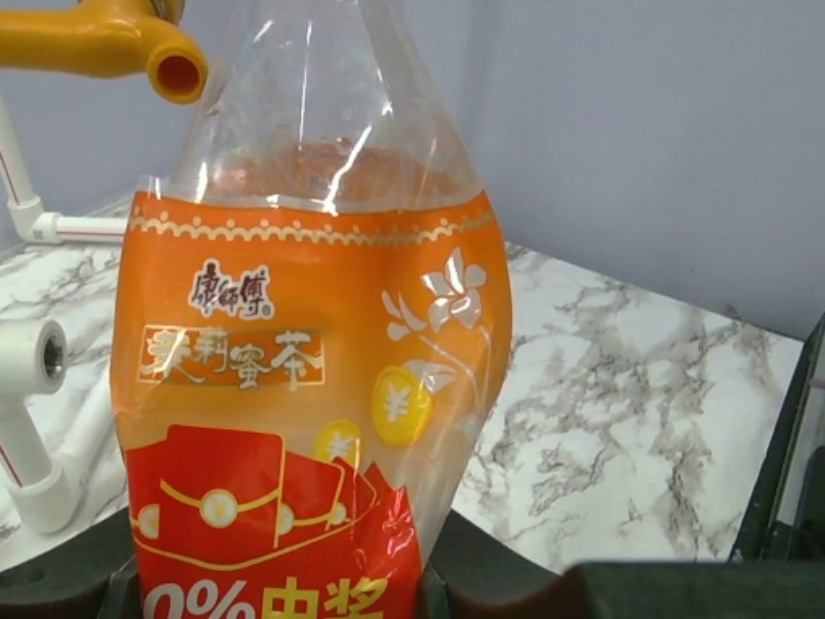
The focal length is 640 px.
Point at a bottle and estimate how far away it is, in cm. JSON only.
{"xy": [313, 326], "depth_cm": 7.4}
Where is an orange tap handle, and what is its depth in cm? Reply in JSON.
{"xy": [119, 31], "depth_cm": 21.5}
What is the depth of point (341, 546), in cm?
7.4
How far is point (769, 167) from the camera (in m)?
0.56
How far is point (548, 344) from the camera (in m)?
0.57
